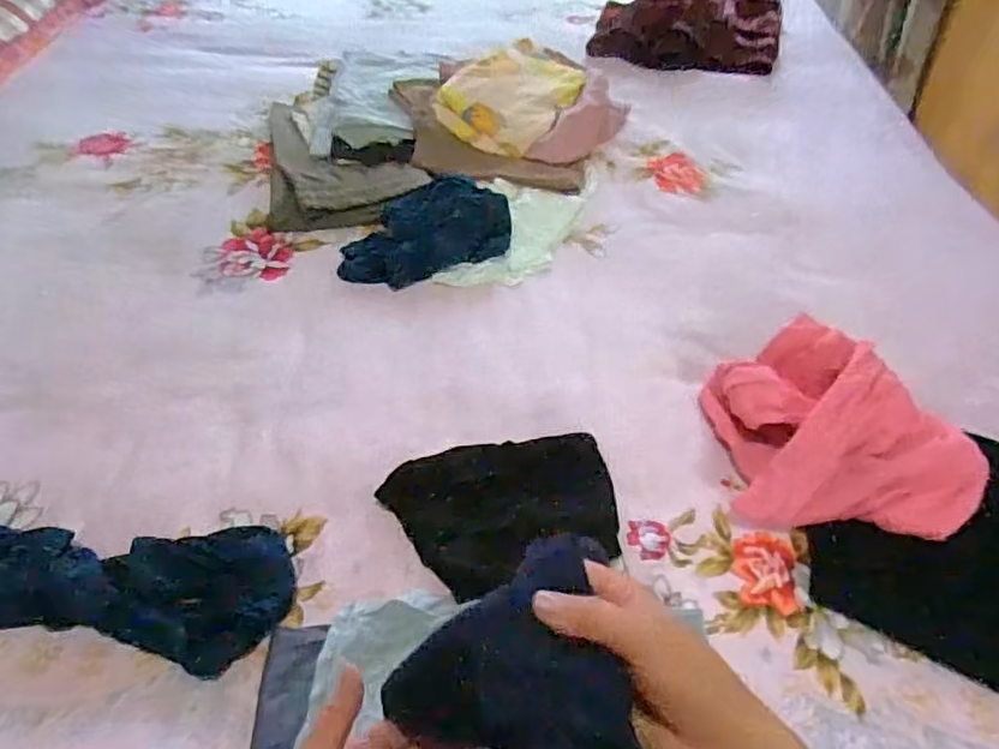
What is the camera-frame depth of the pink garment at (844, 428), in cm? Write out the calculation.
Edges: (718, 440), (973, 440)
Actual span across the line of sight ≈ 26.6 cm
Span in the image = 973 − 718 = 255 px
Focal length ≈ 690 px
Depth = focal length × actual span / span in the image = 690 × 26.6 / 255 = 72.0 cm
